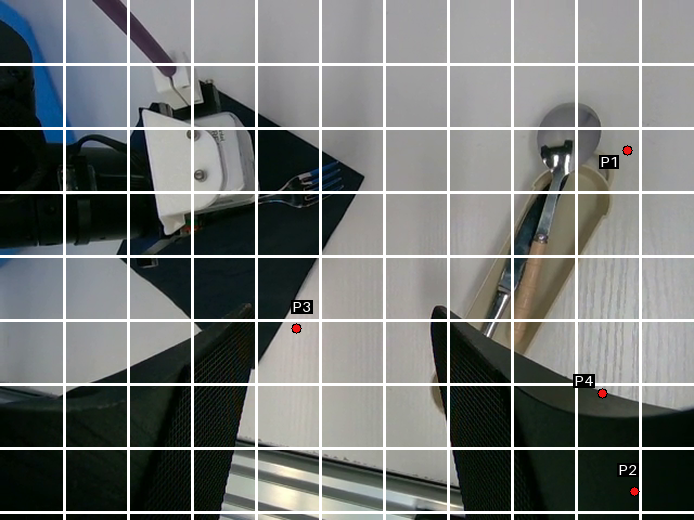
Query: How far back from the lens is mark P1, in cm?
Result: 27.8
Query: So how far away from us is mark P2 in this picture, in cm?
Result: 4.8
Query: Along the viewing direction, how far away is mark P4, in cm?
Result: 7.3
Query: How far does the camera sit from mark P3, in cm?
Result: 36.9
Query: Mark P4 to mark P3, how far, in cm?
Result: 31.1
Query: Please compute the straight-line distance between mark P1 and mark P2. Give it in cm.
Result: 29.3
